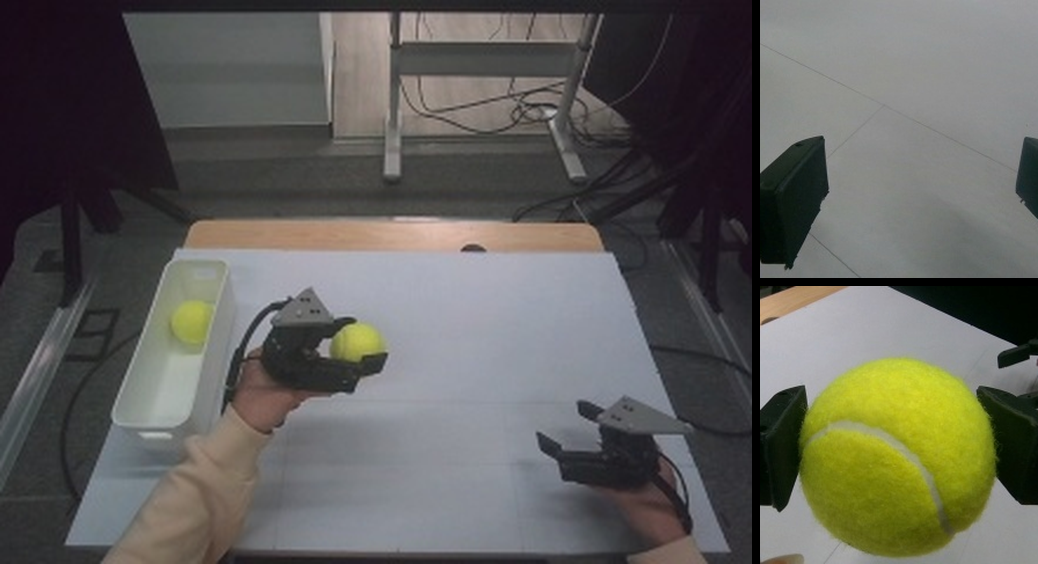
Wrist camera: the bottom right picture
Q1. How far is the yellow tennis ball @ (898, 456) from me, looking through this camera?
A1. roughly 6.8 cm

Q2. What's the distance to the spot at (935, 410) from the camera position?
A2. roughly 7.4 cm

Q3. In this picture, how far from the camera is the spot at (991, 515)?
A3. roughly 25.9 cm

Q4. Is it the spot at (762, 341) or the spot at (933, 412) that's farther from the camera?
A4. the spot at (762, 341)

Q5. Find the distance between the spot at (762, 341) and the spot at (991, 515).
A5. roughly 37.3 cm

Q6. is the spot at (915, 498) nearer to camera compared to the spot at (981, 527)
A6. yep

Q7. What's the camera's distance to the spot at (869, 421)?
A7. roughly 7.0 cm

